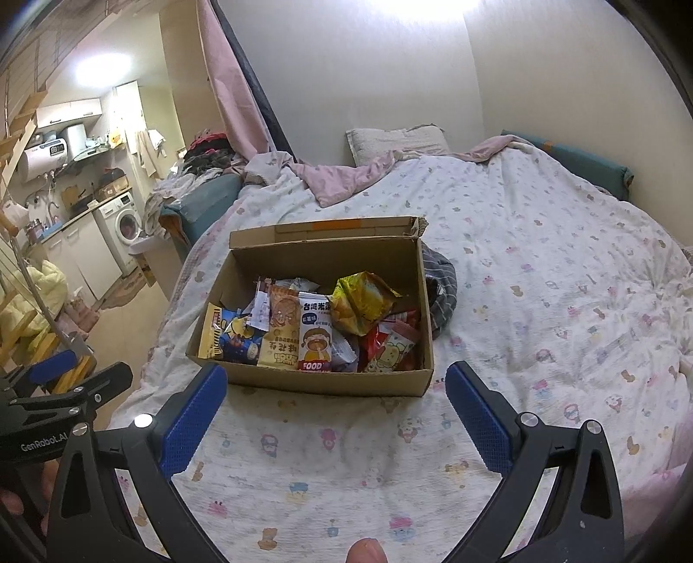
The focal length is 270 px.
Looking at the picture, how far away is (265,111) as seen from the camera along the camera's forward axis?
1058mm

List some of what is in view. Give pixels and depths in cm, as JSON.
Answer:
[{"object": "open cardboard box", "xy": [321, 381], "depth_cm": 26.7}, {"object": "white packet marked FOOD", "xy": [316, 334], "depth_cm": 28.9}, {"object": "tan packet", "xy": [280, 329], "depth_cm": 30.9}, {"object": "pillow", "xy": [396, 141], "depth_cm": 141.4}, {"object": "dark striped cloth", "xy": [440, 295], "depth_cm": 34.6}, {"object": "crumpled yellow bag", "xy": [362, 299], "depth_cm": 29.4}]

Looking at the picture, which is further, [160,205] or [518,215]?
[160,205]

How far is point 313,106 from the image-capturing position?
1.417 meters

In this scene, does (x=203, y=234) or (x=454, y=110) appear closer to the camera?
(x=203, y=234)

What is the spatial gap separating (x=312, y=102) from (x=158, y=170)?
6.992 feet

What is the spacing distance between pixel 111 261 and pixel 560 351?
3.136 meters

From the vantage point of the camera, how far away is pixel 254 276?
426mm

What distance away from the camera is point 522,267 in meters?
0.401

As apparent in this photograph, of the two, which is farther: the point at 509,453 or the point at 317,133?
the point at 317,133

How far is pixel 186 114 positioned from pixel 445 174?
1640 mm

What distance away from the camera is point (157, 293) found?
1.695 meters

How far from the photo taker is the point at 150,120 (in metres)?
2.107

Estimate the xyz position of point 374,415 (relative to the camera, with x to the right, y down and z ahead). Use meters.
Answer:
(0.044, 0.145, 0.278)

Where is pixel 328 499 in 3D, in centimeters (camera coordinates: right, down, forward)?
(-0.7, 20.5, 20.1)

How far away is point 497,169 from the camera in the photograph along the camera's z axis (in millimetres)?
896

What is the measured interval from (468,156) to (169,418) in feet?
4.392

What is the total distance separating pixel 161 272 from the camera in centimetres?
92.1
